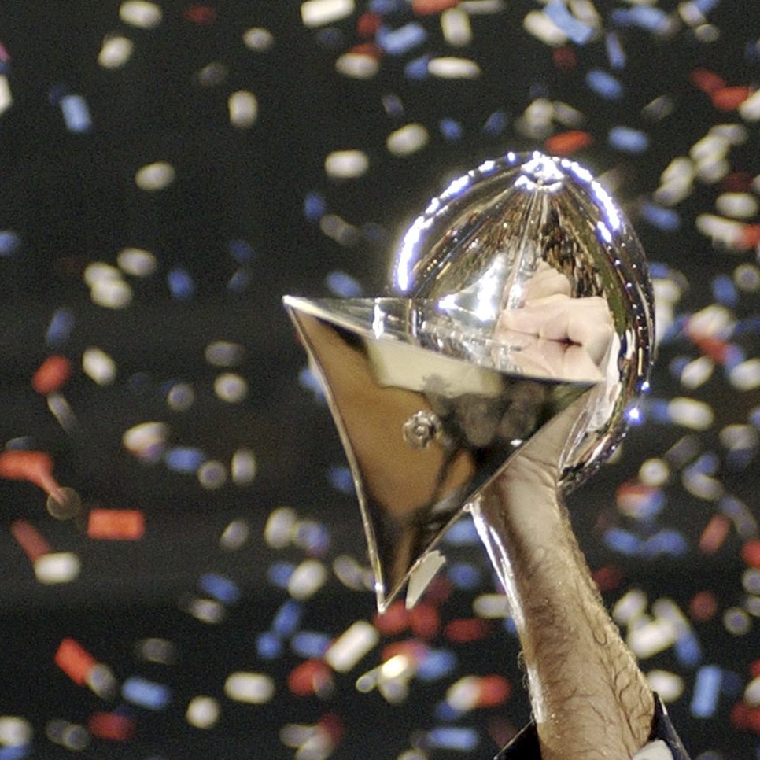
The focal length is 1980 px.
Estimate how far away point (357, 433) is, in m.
1.287
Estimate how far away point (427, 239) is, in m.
1.406
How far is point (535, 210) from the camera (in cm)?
138.3
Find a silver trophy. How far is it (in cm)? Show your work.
Pixel: (484, 350)
Edge pixels: (368, 550), (596, 182)
Apparent span = √((596 - 368)² + (550 - 182)²) = 433 px
Physical span ≈ 29.0 cm
Distance from the camera = focal length · physical span / apparent span = 1980 · 29.0 / 433 = 132.6 cm
